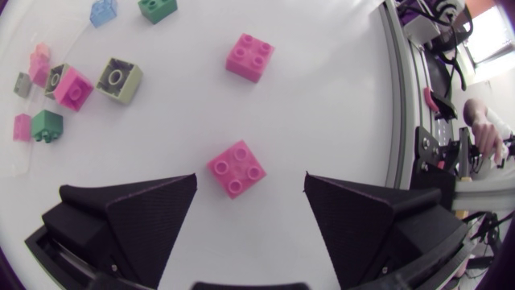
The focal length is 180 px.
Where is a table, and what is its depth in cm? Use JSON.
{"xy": [338, 96], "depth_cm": 17.3}
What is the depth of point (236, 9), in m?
0.167
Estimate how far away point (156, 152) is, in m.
0.133
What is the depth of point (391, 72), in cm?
20.5
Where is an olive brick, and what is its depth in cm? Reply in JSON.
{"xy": [119, 79], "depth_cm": 11.4}
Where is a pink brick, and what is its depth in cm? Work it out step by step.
Position in the image: (237, 167)
Edges: (224, 151), (249, 187)
Size in pixels = sqrt((249 - 224)**2 + (187 - 151)**2) = 44 px
Physical size ~ 3.1 cm
Distance from the camera = focal length * physical size / size in pixels = 180 * 3.1 / 44 = 12.7 cm
